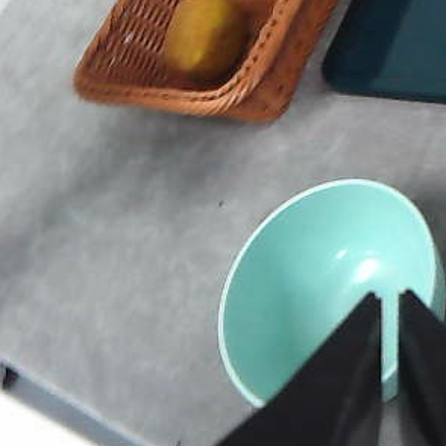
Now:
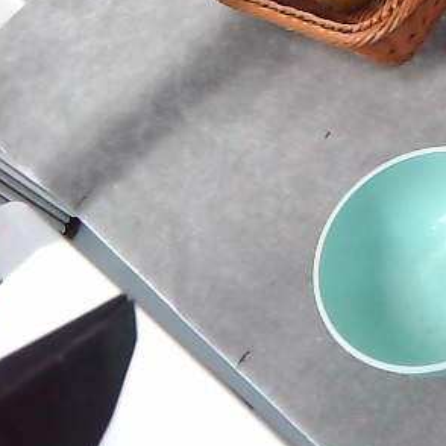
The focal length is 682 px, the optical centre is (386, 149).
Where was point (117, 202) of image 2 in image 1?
[23, 325]
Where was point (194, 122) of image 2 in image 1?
[87, 225]
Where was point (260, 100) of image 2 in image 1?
[149, 187]
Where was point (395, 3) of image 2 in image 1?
[251, 61]
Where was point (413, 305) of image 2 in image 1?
hidden
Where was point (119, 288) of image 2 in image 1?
[39, 415]
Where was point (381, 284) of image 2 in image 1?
[296, 336]
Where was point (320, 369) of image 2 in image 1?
hidden
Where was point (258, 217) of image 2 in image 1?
[167, 303]
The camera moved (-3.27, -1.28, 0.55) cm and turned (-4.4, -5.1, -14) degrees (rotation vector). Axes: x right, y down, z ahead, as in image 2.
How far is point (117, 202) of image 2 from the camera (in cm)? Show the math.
Same point in image 1: (23, 325)
Lens distortion: small
Corrected for the turn = (23, 325) rotated by (4.4, 5.1, 14) degrees = (77, 184)
Shift in x = 77 - 117 = -40 px
Pixels from centre = 77 - 386 = -309 px
Depth = (focal length * move right - pixels from centre * move ahead) / shift = (682 * (-3.27) - (-309) * 0.55) / (-40) = (-2230.14 - (-169.95)) / (-40) = -2060.19 / (-40) = 51.5 cm
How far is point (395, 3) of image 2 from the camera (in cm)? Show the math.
Same point in image 1: (251, 61)
Lens distortion: small
Corrected for the turn = (251, 61) rotated by (4.4, 5.1, 14) degrees = (343, -14)
Shift in x = 343 - 395 = -52 px
Pixels from centre = 343 - 386 = -43 px
Depth = (focal length * move right - pixels from centre * move ahead) / shift = (682 * (-3.27) - (-43) * 0.55) / (-52) = (-2230.14 - (-23.65)) / (-52) = -2206.49 / (-52) = 42.4 cm
